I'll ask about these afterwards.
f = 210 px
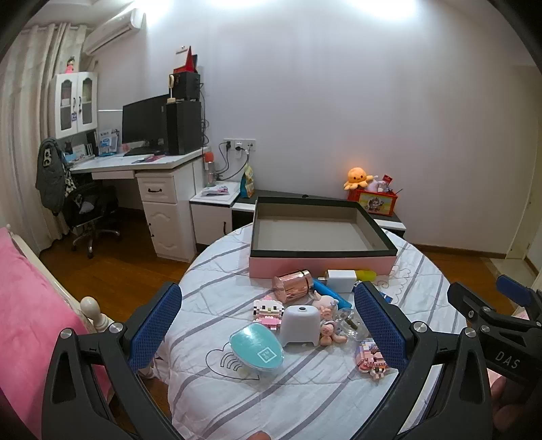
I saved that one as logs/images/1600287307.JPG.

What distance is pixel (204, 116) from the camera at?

Around 1.41 m.

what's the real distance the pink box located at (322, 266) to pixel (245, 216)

Around 1.03 m.

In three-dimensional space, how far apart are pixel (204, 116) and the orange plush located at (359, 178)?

Around 1.22 m.

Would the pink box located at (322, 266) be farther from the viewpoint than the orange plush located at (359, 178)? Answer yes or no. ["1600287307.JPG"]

No.

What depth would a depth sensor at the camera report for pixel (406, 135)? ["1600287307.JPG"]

Around 1.20 m.

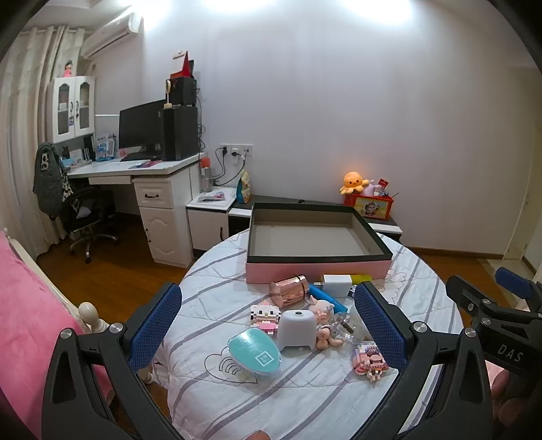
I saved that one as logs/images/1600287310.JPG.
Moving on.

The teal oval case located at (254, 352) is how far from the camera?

Around 0.21 m.

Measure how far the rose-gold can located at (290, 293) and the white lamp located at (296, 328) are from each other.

Around 0.07 m.

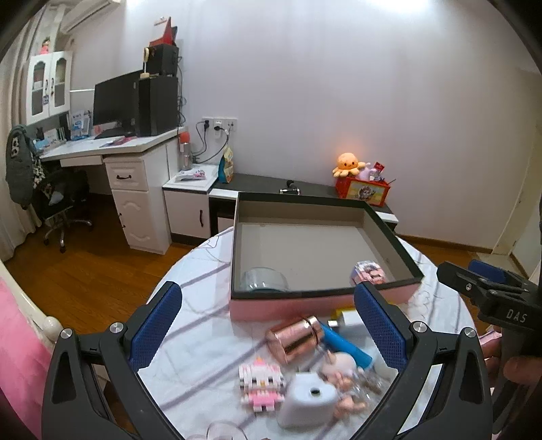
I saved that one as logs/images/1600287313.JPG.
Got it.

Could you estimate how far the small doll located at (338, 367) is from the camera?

Around 0.17 m.

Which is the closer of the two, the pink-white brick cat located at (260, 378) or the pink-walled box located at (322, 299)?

The pink-white brick cat.

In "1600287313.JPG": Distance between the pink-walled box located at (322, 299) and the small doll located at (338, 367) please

Around 0.08 m.

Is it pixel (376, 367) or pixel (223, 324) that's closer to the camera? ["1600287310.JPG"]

Pixel (376, 367).

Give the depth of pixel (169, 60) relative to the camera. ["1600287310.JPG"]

Around 1.20 m.

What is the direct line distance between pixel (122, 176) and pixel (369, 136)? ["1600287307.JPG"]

Around 1.75 m.

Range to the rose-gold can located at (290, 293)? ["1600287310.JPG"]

Around 0.30 m.

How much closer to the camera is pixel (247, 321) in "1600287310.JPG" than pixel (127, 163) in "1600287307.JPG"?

0.88 m.

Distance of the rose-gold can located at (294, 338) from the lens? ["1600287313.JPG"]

Around 0.19 m.

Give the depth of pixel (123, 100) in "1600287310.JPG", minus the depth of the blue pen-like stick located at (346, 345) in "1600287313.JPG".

1.20 m.

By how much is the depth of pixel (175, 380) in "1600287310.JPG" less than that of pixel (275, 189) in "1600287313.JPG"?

1.09 m.

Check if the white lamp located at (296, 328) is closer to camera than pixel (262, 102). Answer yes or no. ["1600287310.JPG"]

Yes.

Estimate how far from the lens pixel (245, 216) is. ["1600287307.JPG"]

Around 1.35 m.

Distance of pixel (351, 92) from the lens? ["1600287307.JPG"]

Around 1.16 m.

